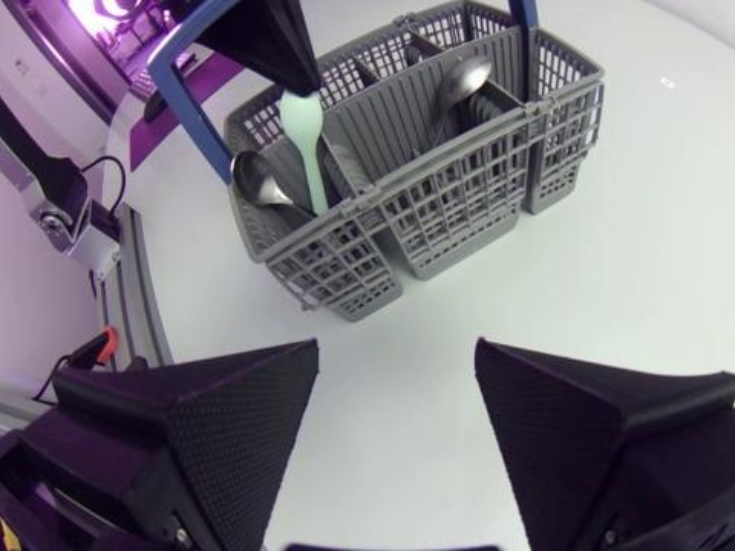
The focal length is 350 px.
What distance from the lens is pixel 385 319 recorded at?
254 millimetres

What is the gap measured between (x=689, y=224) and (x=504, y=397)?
255 mm

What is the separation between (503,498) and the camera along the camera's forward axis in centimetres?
17.7

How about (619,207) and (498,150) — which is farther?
(619,207)

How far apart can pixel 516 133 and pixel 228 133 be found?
0.19 meters

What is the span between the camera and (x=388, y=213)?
0.18 meters

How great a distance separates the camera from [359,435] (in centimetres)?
22.6

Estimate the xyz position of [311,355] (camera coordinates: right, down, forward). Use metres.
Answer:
(-0.019, 0.026, 0.112)

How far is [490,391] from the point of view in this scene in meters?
0.10

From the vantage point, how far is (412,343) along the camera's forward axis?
0.24 meters

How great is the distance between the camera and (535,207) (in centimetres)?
23.7

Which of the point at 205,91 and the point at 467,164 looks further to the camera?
the point at 205,91

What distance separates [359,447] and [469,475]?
77 millimetres

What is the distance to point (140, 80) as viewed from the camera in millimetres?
833

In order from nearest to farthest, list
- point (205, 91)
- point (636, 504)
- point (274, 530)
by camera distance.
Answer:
point (636, 504) → point (274, 530) → point (205, 91)

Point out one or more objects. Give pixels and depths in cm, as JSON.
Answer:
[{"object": "pale green utensil", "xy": [308, 153], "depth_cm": 19.4}]

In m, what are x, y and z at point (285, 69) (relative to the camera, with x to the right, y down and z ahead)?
(-0.044, -0.102, 0.150)
